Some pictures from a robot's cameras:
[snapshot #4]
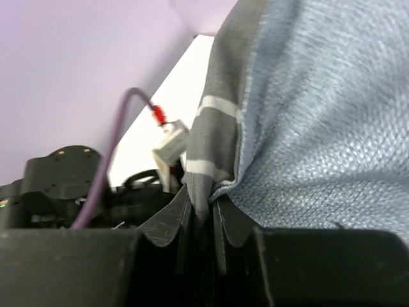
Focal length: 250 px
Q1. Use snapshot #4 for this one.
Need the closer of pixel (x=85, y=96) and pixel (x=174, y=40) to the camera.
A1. Pixel (x=85, y=96).

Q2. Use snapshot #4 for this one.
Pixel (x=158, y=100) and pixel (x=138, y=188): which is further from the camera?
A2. Pixel (x=158, y=100).

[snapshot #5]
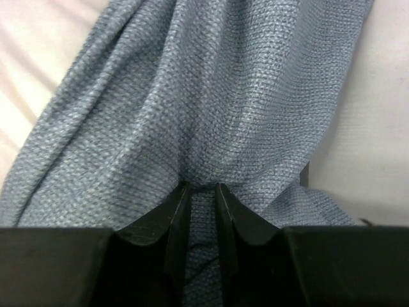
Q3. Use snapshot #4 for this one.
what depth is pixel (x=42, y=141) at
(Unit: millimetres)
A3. About 697 millimeters.

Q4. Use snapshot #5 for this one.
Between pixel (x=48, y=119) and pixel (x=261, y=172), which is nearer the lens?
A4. Pixel (x=48, y=119).

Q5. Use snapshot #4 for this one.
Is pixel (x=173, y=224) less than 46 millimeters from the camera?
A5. No.

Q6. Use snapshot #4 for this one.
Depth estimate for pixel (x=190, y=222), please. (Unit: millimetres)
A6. About 96 millimeters.

